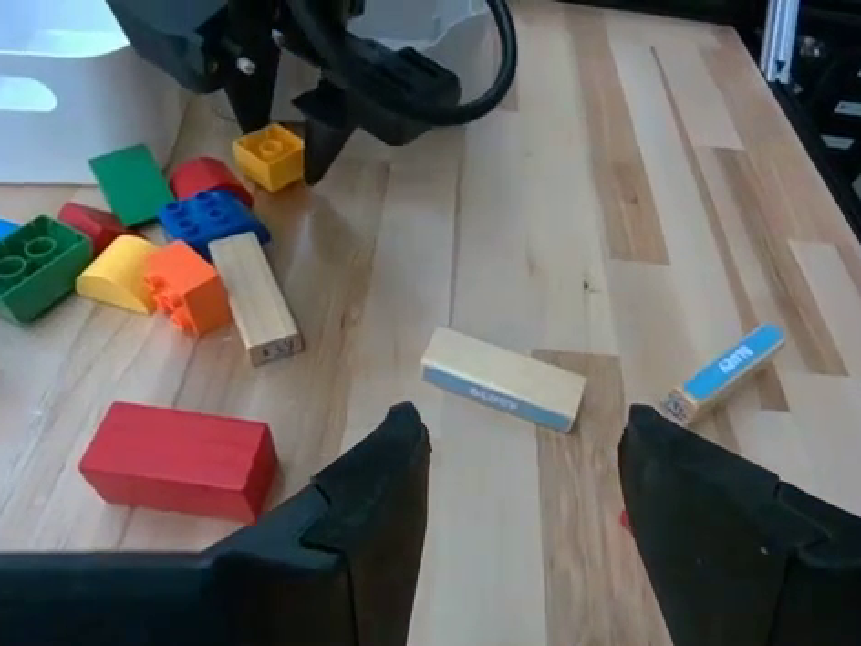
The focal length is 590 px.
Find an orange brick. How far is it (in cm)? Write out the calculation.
Location: (183, 281)
Opposite edges: (166, 247), (208, 330)
Size in pixels = √((208 - 166)² + (330 - 247)²) = 93 px
Physical size ≈ 4.3 cm
Depth = focal length · physical size / size in pixels = 590 · 4.3 / 93 = 27.3 cm
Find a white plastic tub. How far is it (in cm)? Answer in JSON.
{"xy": [20, 92], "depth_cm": 30.2}
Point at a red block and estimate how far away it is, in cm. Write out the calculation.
Location: (183, 462)
Opposite edges: (172, 510), (186, 410)
Size in pixels = √((186 - 172)² + (510 - 410)²) = 101 px
Physical size ≈ 3.8 cm
Depth = focal length · physical size / size in pixels = 590 · 3.8 / 101 = 22.2 cm
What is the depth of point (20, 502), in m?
0.227
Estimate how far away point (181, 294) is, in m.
0.264
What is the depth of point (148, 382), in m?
0.267
